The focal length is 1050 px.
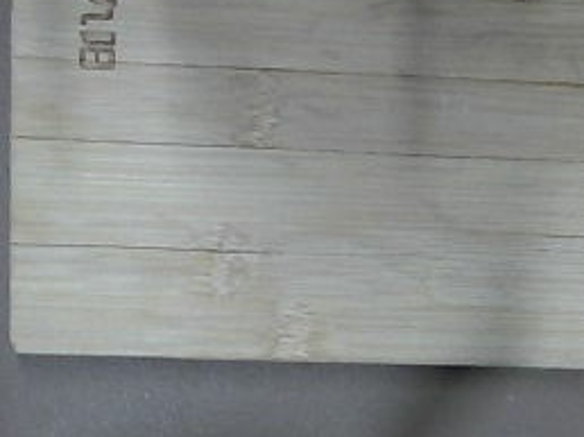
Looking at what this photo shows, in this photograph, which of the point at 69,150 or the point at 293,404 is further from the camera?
the point at 293,404

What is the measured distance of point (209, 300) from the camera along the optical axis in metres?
0.307

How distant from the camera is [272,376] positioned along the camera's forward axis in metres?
0.330

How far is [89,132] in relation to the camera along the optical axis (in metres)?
0.295

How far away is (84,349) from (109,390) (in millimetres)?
24

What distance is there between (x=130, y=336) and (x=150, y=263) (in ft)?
0.075

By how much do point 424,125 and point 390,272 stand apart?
44mm

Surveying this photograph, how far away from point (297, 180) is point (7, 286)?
0.094m

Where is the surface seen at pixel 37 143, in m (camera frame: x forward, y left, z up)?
(0.294, 0.072, 0.021)

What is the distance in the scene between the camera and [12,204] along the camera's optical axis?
296mm

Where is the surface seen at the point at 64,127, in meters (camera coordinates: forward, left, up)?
(0.294, 0.064, 0.026)

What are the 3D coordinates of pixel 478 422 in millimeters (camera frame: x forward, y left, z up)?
(341, -60, -66)

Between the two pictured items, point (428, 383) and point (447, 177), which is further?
point (428, 383)

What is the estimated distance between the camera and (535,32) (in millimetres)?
307

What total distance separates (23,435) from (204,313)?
0.238ft

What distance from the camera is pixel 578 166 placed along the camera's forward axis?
0.315 meters

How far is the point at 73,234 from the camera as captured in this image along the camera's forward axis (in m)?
0.299

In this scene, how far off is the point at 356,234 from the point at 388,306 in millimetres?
24

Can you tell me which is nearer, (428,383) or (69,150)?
(69,150)

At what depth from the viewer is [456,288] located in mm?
317

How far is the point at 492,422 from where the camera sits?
341 millimetres
